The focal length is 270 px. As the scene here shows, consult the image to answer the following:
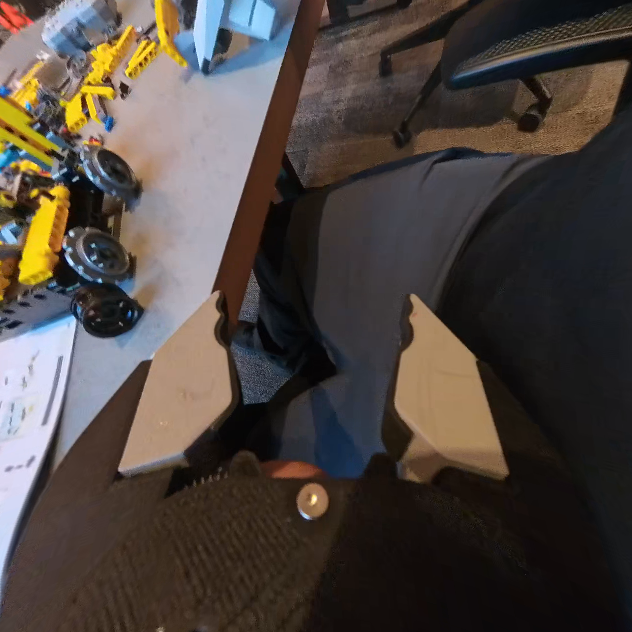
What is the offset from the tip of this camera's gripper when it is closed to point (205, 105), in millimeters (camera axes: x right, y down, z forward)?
(-97, -170, 81)

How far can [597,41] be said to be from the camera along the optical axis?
0.173m

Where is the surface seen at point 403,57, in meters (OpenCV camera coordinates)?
(0.360, -1.070, 1.098)

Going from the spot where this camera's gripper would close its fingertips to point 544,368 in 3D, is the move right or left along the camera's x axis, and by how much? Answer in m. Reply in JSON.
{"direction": "right", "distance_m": 0.093}

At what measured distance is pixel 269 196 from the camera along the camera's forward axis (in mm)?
212

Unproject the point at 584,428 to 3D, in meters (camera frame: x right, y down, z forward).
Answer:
(0.093, 0.039, 0.091)

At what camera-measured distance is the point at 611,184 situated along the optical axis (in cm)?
10.5

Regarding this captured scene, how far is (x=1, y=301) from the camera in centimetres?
18.1

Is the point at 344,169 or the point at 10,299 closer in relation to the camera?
the point at 10,299

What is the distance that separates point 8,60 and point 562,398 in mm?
958

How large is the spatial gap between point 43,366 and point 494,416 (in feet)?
0.916

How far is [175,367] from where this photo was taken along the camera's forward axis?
84mm

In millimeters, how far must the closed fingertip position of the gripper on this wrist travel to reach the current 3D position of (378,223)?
154

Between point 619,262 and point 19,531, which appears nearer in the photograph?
point 619,262

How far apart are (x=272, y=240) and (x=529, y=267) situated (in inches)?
11.14

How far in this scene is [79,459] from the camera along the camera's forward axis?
60mm

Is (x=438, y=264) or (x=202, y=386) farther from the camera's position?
(x=438, y=264)

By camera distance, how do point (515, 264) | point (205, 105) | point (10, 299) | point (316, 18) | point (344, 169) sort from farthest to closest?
point (344, 169) → point (316, 18) → point (205, 105) → point (10, 299) → point (515, 264)

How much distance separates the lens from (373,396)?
212 millimetres

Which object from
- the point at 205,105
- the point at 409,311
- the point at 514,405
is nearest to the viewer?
the point at 514,405

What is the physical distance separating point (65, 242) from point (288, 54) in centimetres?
22.4

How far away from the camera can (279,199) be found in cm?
102.7

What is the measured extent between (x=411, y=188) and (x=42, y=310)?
32.4cm

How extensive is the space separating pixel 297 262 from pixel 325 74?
1.406 metres

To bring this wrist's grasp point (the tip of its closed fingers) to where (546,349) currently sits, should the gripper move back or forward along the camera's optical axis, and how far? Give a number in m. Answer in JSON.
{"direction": "back", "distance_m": 0.043}

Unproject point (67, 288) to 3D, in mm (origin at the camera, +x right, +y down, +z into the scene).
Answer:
(-164, -18, 175)

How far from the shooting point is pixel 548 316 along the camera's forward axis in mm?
112
